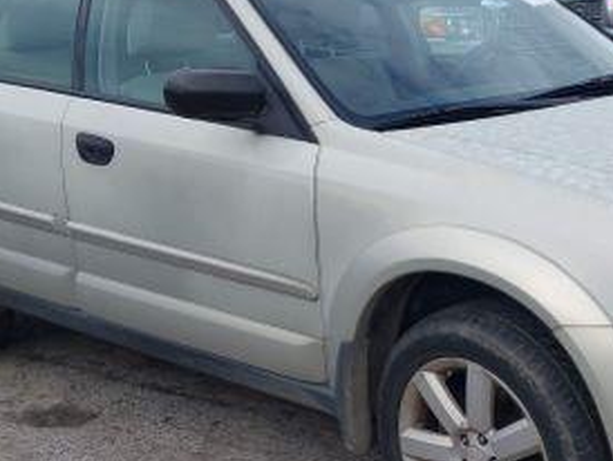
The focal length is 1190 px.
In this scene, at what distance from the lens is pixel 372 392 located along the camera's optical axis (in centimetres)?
331

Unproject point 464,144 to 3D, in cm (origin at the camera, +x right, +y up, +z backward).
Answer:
(41, 22, -306)

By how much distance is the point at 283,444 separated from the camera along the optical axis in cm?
398

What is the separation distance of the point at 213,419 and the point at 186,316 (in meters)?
0.67

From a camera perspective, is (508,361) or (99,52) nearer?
(508,361)

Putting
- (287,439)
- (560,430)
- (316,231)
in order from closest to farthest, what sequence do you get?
1. (560,430)
2. (316,231)
3. (287,439)

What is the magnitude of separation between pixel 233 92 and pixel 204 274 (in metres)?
0.61

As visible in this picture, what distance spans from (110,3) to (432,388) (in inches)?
72.2

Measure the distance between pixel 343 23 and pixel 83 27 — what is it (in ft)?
3.22

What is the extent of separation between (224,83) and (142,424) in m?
1.50

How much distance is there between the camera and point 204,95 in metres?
3.21

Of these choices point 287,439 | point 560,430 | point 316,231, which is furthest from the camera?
point 287,439

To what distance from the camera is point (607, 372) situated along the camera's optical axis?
253cm

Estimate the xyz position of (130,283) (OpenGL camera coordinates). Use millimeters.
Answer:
(-551, -168, -3871)

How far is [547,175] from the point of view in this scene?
9.27 ft

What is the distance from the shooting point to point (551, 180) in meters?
2.80

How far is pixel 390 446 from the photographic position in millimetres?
3148

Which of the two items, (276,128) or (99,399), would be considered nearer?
(276,128)

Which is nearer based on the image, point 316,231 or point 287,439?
point 316,231

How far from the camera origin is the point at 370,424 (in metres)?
3.30

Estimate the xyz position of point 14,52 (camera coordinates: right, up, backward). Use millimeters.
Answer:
(-1027, 631, -4412)

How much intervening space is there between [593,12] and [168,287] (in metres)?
15.0

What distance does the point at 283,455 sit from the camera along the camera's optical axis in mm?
3897
